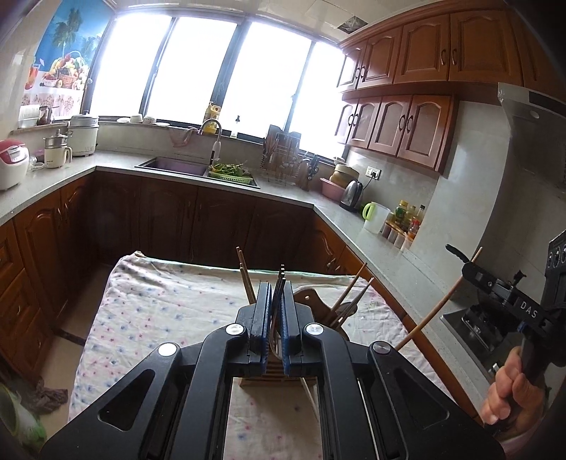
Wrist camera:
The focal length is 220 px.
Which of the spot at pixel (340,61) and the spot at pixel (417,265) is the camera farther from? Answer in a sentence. The farther one is the spot at pixel (340,61).
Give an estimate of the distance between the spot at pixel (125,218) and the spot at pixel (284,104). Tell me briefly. Around 5.3 feet, point to point.
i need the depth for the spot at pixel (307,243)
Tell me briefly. Around 4.5 feet.
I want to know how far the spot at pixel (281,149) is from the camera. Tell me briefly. About 5.1 feet from the camera.
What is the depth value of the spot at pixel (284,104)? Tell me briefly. About 5.7 feet.
